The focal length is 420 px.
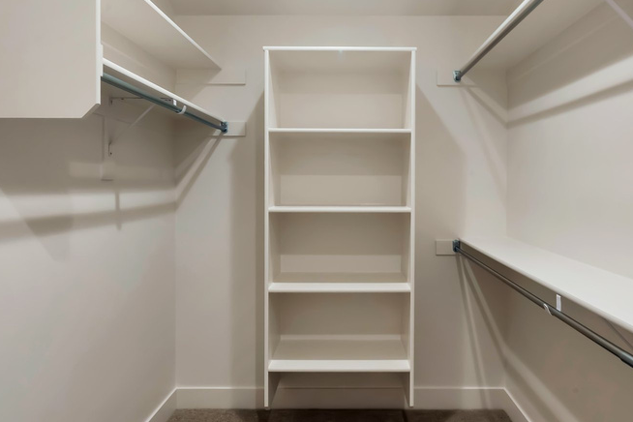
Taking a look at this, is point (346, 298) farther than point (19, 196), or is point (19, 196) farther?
point (346, 298)

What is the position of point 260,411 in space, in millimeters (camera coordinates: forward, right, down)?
(2491, -297, 1120)

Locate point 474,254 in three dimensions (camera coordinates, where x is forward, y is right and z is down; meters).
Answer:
(2.25, 0.87, 0.23)

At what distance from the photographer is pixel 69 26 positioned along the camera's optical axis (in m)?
1.07

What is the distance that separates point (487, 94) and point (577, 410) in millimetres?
1600

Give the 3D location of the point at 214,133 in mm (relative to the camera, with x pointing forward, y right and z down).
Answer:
(2439, -572, -454)

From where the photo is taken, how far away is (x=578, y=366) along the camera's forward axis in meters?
1.63

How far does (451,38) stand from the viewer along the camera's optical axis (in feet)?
7.50

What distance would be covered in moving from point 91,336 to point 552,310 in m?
1.67

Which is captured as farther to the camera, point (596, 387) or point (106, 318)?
point (106, 318)

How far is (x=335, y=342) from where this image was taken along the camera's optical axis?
235 centimetres

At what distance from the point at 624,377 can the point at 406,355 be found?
969 mm

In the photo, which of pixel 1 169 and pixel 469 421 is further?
pixel 469 421

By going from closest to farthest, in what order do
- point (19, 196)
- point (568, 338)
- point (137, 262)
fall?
1. point (19, 196)
2. point (568, 338)
3. point (137, 262)

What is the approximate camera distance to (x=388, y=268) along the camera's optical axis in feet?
7.78

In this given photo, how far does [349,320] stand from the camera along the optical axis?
7.91 ft

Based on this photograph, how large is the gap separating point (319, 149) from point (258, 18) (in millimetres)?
829

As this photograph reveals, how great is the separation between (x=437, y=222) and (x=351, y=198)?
20.3 inches

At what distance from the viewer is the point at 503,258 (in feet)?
5.29

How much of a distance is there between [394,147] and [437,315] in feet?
3.24

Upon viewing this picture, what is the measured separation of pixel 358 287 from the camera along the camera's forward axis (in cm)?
202

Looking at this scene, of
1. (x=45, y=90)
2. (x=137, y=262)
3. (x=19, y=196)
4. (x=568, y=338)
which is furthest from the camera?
(x=137, y=262)

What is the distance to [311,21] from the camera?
7.64 ft
